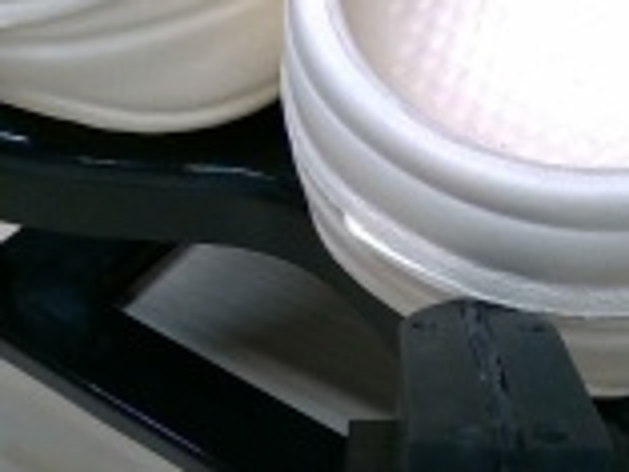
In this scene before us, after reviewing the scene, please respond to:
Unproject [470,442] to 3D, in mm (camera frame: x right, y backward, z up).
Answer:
(13, -68, -17)

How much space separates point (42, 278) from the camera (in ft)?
0.93

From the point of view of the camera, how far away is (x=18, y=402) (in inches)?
10.41

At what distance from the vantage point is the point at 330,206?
12.0cm

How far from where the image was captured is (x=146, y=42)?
0.15 meters

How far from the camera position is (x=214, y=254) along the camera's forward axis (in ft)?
1.01

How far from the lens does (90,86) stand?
155mm

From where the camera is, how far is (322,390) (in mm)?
265

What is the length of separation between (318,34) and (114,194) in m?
0.07

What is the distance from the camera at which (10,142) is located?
0.581 feet

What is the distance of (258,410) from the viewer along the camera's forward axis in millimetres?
246

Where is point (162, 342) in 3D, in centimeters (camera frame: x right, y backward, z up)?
(-4.5, -26.4, -3.2)

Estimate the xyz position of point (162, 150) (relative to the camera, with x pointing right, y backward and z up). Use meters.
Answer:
(-0.028, -0.171, 0.016)
